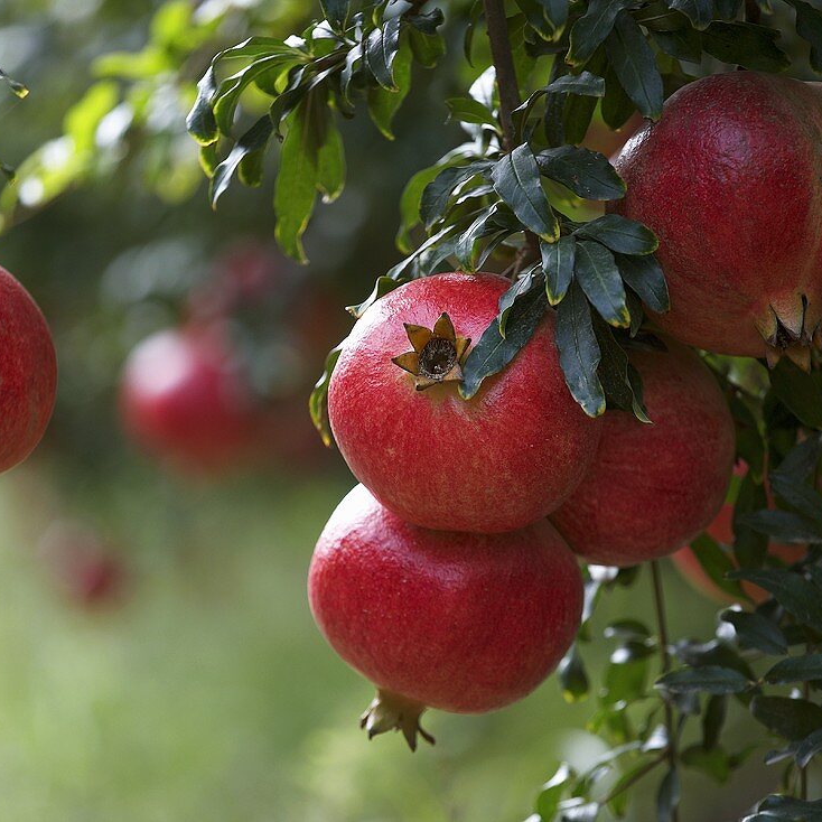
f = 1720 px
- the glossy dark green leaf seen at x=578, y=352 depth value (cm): 50.3
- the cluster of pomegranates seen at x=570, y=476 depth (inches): 20.6
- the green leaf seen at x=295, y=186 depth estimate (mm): 635
